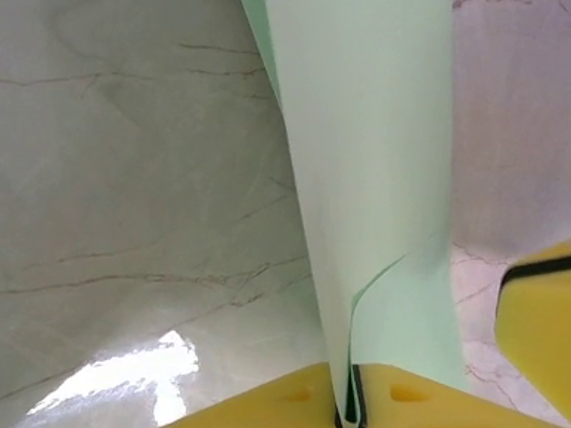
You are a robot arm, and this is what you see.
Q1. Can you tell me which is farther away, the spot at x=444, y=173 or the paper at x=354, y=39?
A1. The spot at x=444, y=173

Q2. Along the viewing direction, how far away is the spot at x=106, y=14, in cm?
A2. 9.5 cm

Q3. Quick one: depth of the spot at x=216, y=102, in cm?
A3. 10.9 cm

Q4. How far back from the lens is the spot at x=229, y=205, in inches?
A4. 4.5 in

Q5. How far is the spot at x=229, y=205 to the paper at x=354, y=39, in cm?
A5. 4.6 cm

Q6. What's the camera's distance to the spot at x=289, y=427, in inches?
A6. 2.8 in

